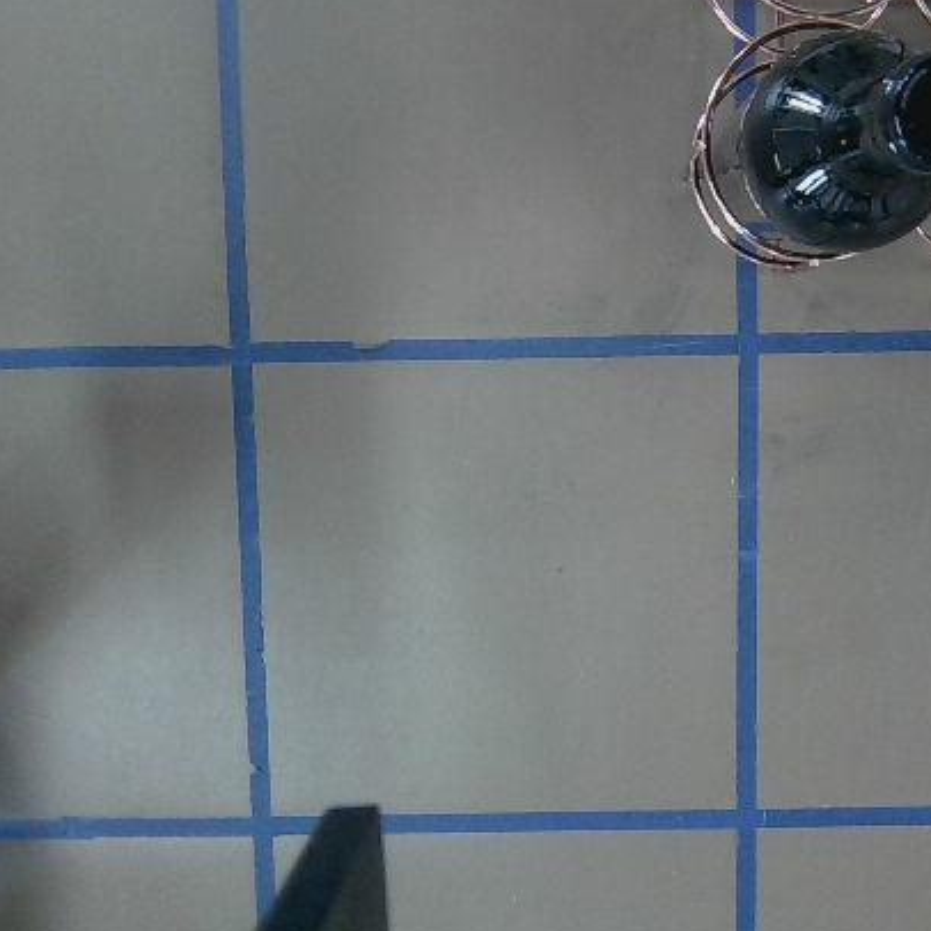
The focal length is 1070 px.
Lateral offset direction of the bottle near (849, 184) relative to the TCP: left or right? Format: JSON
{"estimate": "right"}
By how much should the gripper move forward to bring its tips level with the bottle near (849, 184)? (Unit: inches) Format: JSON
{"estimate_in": 7.4}
